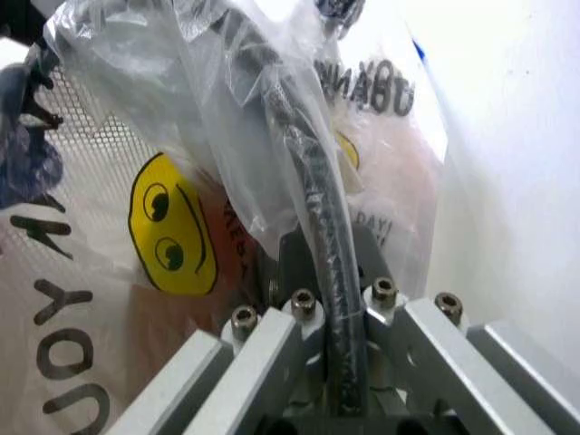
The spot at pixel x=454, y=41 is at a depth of three hundred seventy-six millimetres.
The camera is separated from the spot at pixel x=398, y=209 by three hundred sixty-six millimetres.
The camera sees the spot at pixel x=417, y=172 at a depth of three hundred forty-three millimetres.
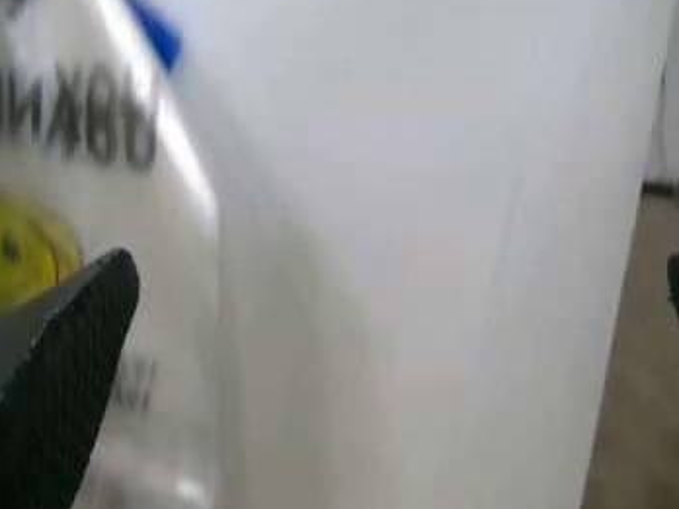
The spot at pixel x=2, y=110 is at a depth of four hundred seventeen millimetres.
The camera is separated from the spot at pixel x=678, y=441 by one thousand one hundred fifty-two millimetres.
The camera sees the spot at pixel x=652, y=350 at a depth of one thousand four hundred seventy-six millimetres.
